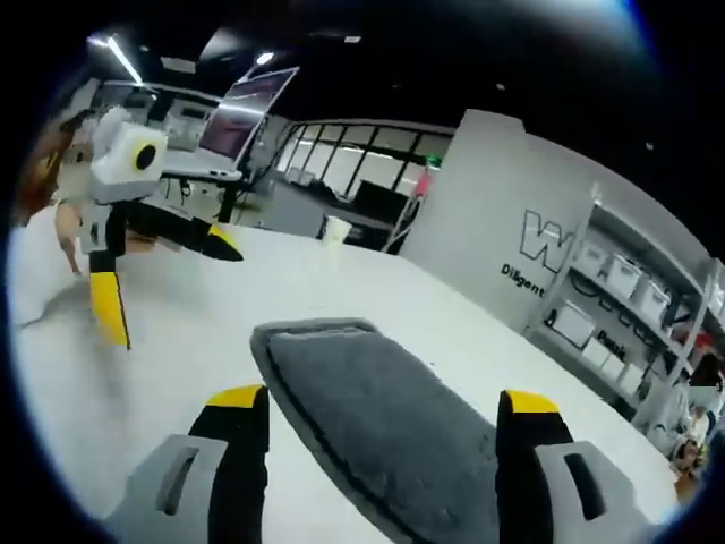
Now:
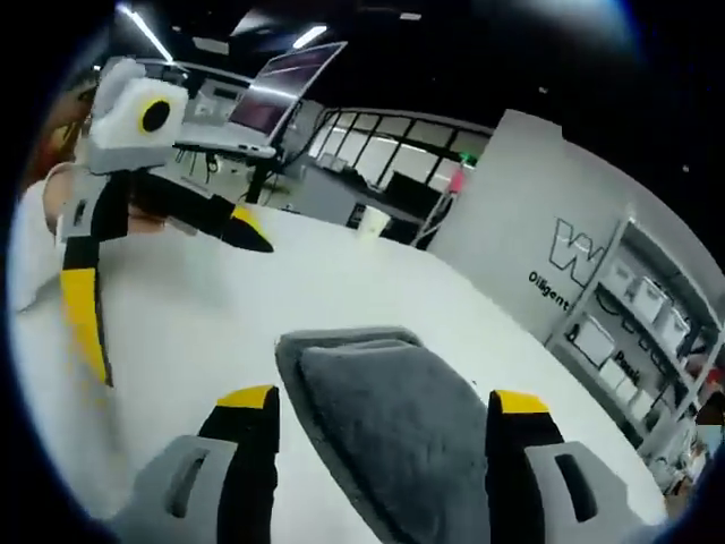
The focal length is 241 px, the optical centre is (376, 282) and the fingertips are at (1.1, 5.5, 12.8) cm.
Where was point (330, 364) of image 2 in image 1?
[295, 346]
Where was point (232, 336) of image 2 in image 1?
[215, 330]
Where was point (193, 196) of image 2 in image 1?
[177, 220]
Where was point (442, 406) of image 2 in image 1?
[404, 388]
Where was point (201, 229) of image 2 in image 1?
[184, 246]
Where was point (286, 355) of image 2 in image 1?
[260, 344]
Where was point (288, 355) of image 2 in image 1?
[262, 344]
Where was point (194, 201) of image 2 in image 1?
[178, 223]
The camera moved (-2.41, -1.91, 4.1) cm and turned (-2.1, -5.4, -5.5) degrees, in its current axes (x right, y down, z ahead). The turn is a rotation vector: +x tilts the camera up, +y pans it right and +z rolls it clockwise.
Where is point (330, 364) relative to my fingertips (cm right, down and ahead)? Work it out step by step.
Match in image 1: (295, 346)
Lens distortion: small
Without the rotation = (295, 346) rotated by (2.1, 5.4, 5.5) degrees = (315, 328)
Parallax in y = 328 − 364 = -36 px
Pixels from centre = 328 − 282 = 46 px
Depth = (focal length × move down − pixels from centre × move ahead) / parallax = (241 × (-1.91) − 46 × 4.1) / (-36) = (-460.31 − 188.6) / (-36) = -648.91 / (-36) = 18.0 cm
Right of the camera ≈ -3.6 cm
Down from the camera ≈ 6.4 cm
Offset = (right, down, depth) − fingertips = (-3.6, 6.4, 18.0) − (1.1, 5.5, 12.8) = (-4.7, 0.9, 5.2) cm
Is that point where the fingertips would close? no
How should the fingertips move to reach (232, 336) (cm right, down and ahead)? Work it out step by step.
Match in image 1: (215, 330)
Lens distortion: significant, but it mostly cancels in the depth
Without the rotation = (215, 330) rotated by (2.1, 5.4, 5.5) degrees = (244, 305)
Parallax in y = 305 − 336 = -31 px
Pixels from centre = 305 − 282 = 23 px
Depth = (focal length × move down − pixels from centre × move ahead) / parallax = (241 × (-1.91) − 23 × 4.1) / (-31) = (-460.31 − 94.3) / (-31) = -554.61 / (-31) = 17.9 cm
Right of the camera ≈ -12.5 cm
Down from the camera ≈ 4.6 cm
Offset = (right, down, depth) − fingertips = (-12.5, 4.6, 17.9) − (1.1, 5.5, 12.8) = (-13.6, -0.9, 5.1) cm
Is that point where the fingertips would close? no
